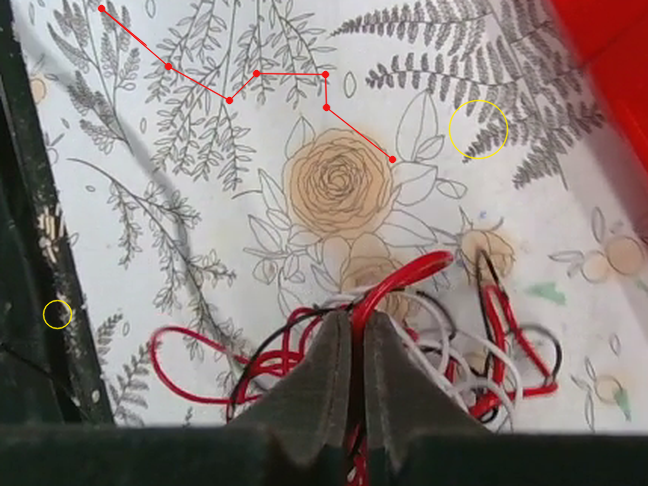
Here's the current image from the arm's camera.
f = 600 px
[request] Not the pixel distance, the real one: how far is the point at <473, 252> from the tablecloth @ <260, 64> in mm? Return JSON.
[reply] {"value_mm": 105}
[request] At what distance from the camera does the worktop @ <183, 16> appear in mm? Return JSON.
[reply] {"value_mm": 235}
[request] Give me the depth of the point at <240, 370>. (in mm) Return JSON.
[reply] {"value_mm": 220}
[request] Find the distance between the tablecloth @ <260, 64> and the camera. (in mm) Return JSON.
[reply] {"value_mm": 224}
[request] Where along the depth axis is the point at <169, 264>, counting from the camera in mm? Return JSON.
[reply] {"value_mm": 232}
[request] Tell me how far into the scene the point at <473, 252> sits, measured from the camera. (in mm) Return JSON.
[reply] {"value_mm": 197}
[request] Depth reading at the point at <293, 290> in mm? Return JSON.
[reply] {"value_mm": 216}
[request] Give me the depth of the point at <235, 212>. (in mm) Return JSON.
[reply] {"value_mm": 224}
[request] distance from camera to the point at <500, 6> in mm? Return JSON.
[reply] {"value_mm": 198}
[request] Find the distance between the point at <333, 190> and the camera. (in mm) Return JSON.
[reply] {"value_mm": 213}
